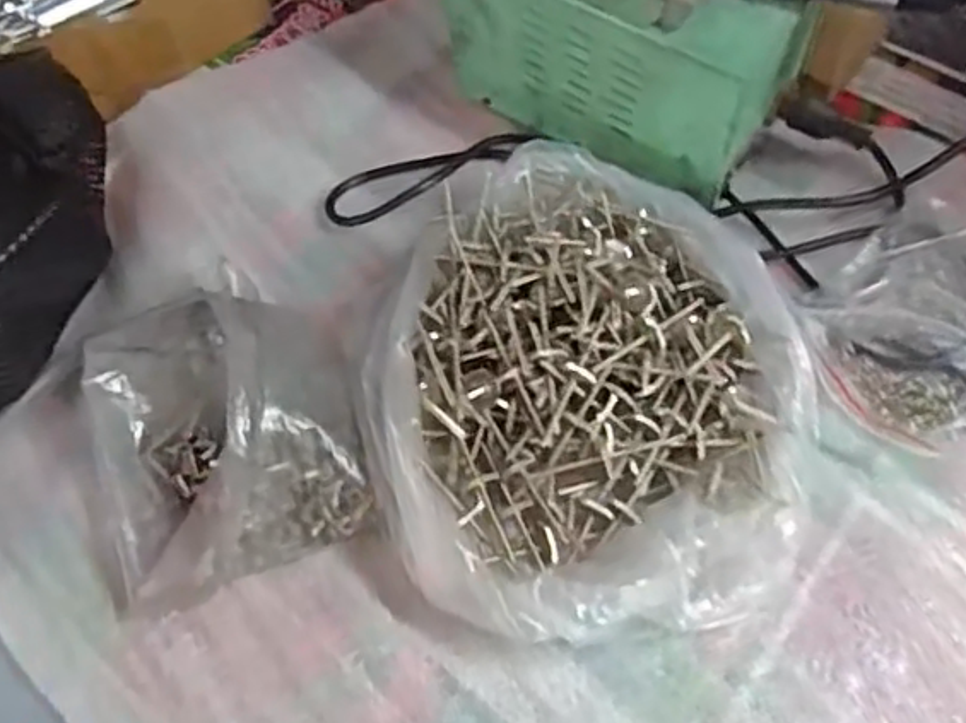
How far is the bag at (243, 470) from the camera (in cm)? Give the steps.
Edge pixels: (196, 292), (196, 603)
Real span ≈ 12.0 cm
Apparent span = 603 − 292 = 311 px
Focal length ≈ 960 px
Depth = focal length × real span / apparent span = 960 × 12.0 / 311 = 37.0 cm
